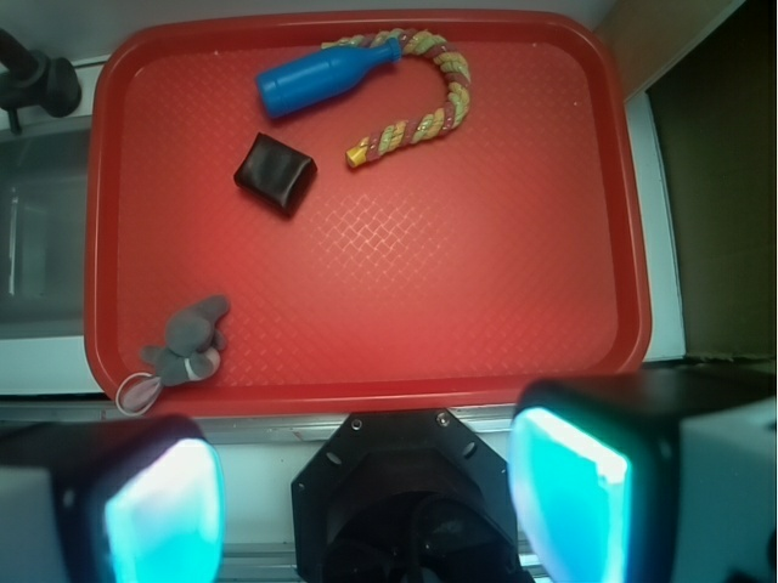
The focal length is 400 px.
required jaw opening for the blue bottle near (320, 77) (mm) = 33
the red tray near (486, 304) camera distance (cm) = 30
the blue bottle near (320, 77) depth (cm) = 28
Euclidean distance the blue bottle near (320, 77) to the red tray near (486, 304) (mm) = 206
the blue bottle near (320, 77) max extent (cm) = 11
